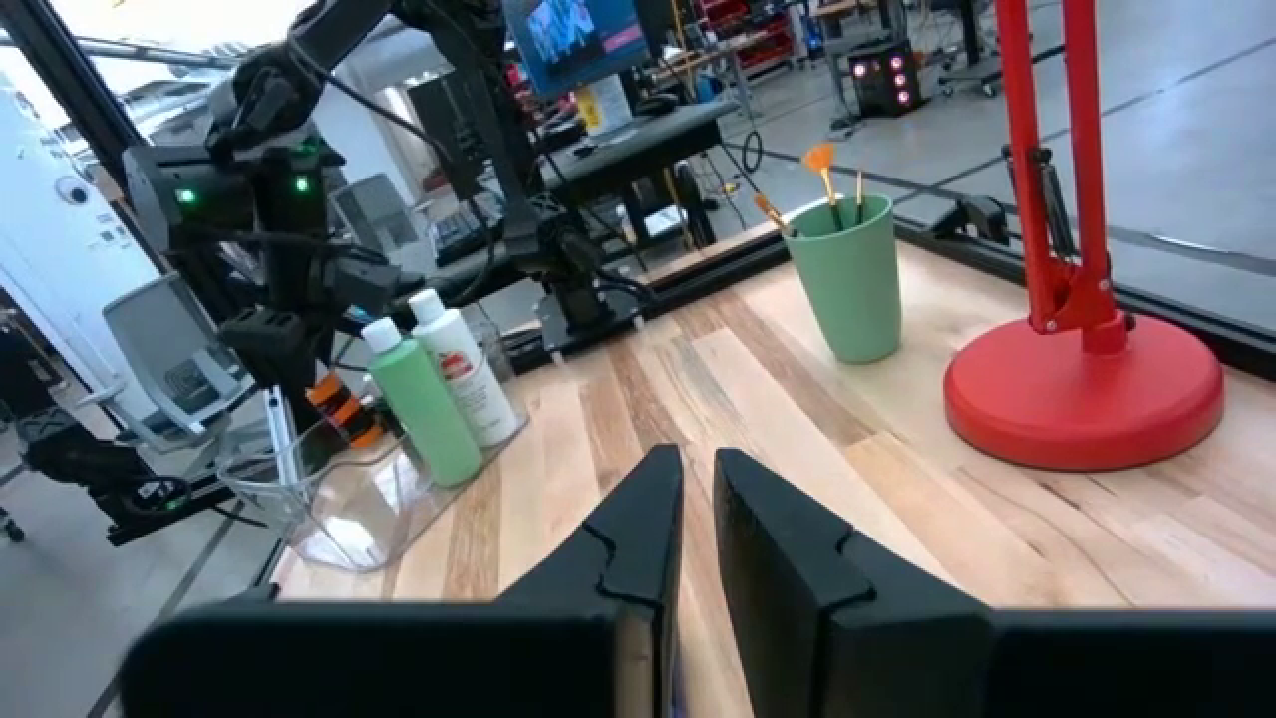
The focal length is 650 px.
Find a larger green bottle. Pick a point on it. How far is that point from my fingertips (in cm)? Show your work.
Where the fingertips would meet: pixel (705, 475), depth ≈ 10.9 cm
Larger green bottle: pixel (409, 381), depth ≈ 57.0 cm
Ahead = object depth − fingertip depth = 57.0 − 10.9 = 46.1 cm
Right of the fingertips ≈ -21.5 cm
Down from the fingertips ≈ -0.3 cm
Distance = √(ahead² + right² + down²) = √(46.1² + (-21.5)² + (-0.3)²) = 50.9 cm
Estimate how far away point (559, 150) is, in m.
1.415
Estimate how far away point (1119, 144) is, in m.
2.981
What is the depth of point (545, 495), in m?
0.547
